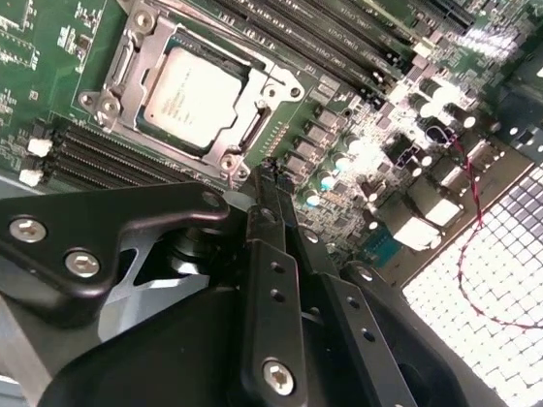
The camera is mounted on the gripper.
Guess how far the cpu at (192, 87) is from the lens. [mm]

191 mm

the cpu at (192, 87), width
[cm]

4.3 cm

